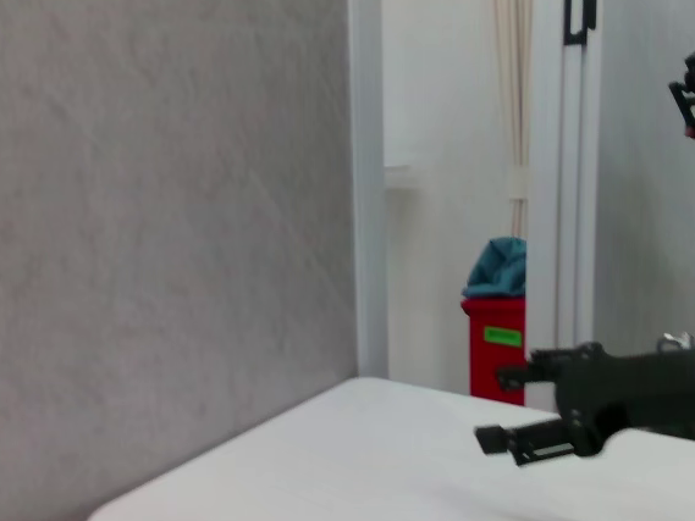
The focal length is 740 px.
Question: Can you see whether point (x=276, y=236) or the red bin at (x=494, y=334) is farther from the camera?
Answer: red bin at (x=494, y=334)

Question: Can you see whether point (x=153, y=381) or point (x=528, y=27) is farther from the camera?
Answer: point (x=528, y=27)

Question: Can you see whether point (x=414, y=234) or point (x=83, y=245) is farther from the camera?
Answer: point (x=414, y=234)

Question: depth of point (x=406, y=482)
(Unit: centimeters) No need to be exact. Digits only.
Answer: 64

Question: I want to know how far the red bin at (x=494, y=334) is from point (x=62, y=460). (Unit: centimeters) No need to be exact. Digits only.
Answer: 111

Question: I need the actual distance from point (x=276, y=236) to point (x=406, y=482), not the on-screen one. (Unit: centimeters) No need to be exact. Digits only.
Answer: 26

